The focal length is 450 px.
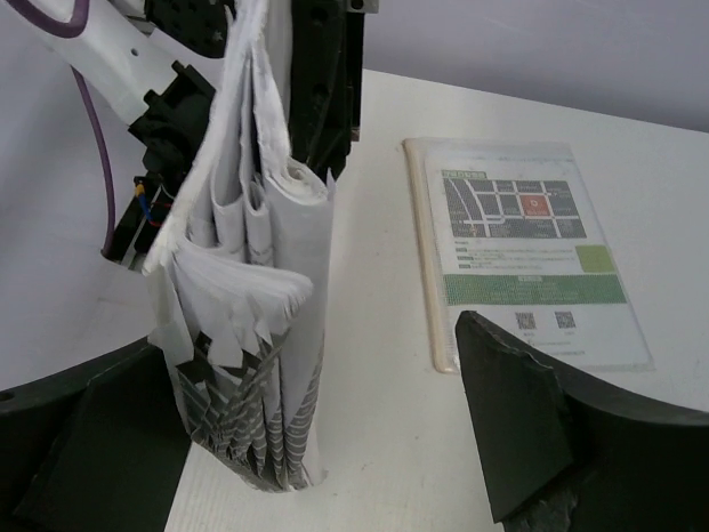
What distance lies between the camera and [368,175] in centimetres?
57.3

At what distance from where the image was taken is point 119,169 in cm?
55.1

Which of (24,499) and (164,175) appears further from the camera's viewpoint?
(164,175)

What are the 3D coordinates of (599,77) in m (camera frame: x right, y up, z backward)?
(0.364, 0.281, -0.659)

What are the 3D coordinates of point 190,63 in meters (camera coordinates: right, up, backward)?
(-0.237, 0.293, -0.645)

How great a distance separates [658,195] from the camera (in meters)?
0.592

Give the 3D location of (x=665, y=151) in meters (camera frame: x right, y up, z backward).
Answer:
(0.448, 0.165, -0.638)

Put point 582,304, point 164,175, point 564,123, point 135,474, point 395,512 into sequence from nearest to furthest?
point 135,474 < point 395,512 < point 164,175 < point 582,304 < point 564,123

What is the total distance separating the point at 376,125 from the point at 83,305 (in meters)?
0.422

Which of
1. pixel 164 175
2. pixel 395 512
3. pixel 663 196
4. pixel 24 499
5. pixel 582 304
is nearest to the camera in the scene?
pixel 24 499

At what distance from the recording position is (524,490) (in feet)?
0.308

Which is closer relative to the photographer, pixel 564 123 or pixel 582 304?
pixel 582 304

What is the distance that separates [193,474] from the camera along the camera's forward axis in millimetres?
385

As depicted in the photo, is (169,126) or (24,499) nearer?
(24,499)

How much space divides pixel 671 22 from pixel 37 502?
781 mm

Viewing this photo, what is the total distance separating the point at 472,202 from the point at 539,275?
122 mm

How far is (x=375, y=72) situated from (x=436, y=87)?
9.6cm

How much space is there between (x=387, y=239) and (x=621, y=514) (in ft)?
1.531

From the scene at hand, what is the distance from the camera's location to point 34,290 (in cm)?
46.2

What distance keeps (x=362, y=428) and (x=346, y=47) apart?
1.072 feet

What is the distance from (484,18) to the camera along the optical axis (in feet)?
2.034

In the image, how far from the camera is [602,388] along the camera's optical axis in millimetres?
85

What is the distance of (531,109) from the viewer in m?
0.663
